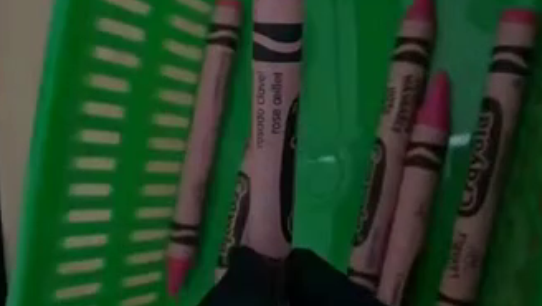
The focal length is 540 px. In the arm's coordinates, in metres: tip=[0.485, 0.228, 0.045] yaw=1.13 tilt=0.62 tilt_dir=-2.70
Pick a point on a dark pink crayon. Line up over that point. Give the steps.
Dark pink crayon: at (271, 121)
Going straight down, the gripper lands at: (345, 245)
Offset right in the picture ≈ 0.003 m
Offset up in the picture ≈ 0.028 m
Picture right, in the arm's axes = (cos(yaw), sin(yaw)) = (cos(1.13), sin(1.13)) = (0.427, 0.904)
Picture up, in the arm's axes = (-sin(yaw), cos(yaw)) = (-0.904, 0.427)
Move = offset right × picture right + offset up × picture up = 0.003 × (0.427, 0.904) + 0.028 × (-0.904, 0.427) = (-0.024, 0.015) m
Goal = tip + move = (0.485, 0.228) + (-0.024, 0.015) = (0.461, 0.243) m
Distance to move = √((-0.024)² + 0.015²) = 0.028 m
Lined up to begin with (within 0.02 m)? 0.028 ≥ 0.02, so no
